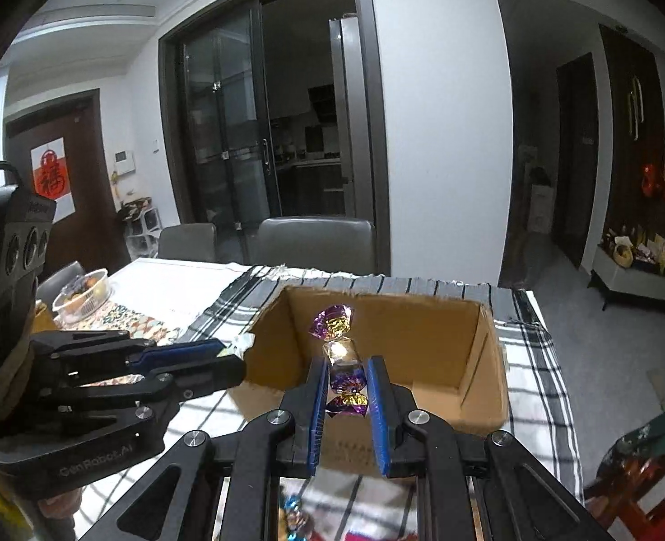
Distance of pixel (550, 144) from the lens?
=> 2.25 meters
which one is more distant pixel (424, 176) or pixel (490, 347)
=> pixel (424, 176)
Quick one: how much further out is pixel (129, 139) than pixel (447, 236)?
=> 0.44 meters
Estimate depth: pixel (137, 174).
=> 1.88 meters
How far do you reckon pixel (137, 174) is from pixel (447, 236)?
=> 2.43 meters
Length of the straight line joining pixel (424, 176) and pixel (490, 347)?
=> 1.15 meters
